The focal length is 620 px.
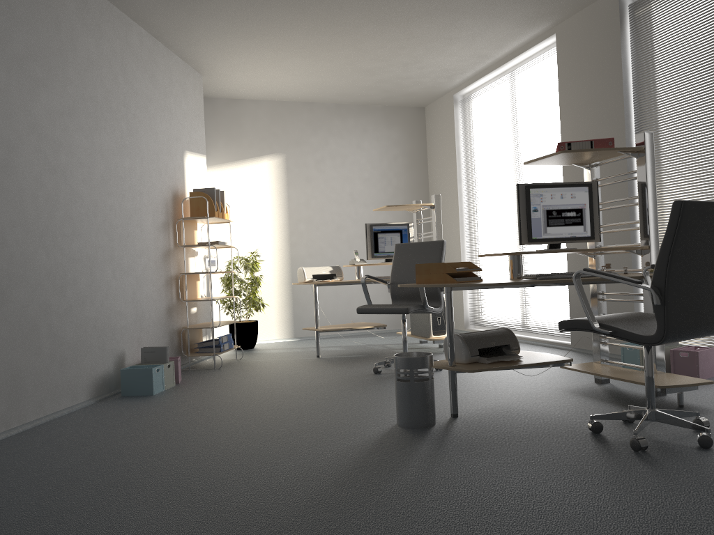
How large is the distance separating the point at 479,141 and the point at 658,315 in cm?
493

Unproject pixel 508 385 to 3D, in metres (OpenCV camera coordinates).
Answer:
(1.03, 0.80, 4.19)

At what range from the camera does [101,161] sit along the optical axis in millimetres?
4546

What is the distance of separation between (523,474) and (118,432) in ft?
7.22

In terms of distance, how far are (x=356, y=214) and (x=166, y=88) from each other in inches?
120

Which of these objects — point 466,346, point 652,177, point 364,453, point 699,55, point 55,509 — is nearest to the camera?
point 55,509

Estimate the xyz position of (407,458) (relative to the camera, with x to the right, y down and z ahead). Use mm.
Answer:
(219, 830, 2680)

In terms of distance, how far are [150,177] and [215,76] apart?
1863 millimetres

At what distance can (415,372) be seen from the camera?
3.18 m

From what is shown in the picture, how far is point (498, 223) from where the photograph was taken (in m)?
7.10

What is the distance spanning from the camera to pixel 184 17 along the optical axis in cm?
512

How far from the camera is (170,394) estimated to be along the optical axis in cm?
444

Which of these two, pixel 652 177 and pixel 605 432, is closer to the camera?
pixel 605 432

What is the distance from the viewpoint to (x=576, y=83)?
17.9 feet

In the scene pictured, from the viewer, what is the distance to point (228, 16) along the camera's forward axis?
514cm

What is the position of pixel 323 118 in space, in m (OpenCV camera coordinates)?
(-0.43, -1.90, 7.88)

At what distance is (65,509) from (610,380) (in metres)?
3.38

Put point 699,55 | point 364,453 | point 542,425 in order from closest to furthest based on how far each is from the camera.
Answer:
1. point 364,453
2. point 542,425
3. point 699,55

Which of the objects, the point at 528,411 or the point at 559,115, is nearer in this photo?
the point at 528,411

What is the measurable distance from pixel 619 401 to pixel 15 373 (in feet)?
11.4

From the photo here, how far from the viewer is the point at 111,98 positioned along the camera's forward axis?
4.73 metres

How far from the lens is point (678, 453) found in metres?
2.58

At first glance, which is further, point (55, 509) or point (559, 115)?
point (559, 115)
